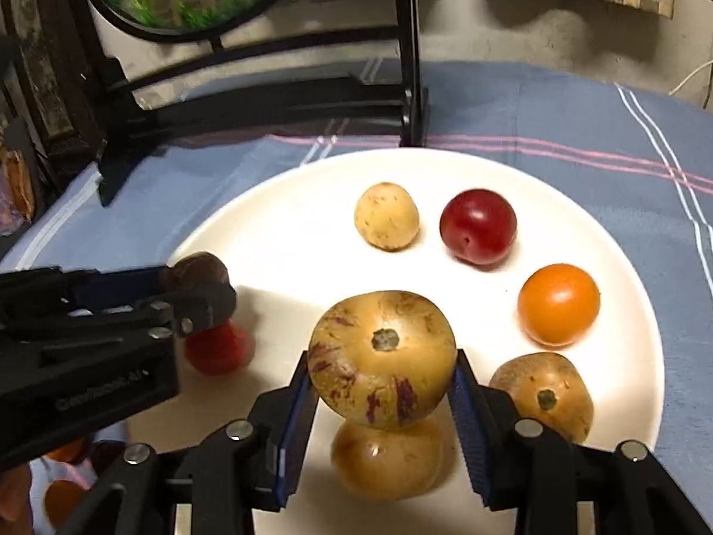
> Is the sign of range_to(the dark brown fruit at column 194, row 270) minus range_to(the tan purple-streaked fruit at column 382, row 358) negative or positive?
positive
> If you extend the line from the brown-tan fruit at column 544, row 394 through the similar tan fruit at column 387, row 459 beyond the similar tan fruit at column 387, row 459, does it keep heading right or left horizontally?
left
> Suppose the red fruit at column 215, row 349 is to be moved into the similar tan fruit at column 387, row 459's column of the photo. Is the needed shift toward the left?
no
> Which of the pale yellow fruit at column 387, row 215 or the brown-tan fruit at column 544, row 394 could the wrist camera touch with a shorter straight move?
the brown-tan fruit
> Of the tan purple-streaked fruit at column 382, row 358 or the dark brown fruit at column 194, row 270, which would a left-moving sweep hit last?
the dark brown fruit
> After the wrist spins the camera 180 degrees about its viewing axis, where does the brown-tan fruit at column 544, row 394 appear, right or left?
left
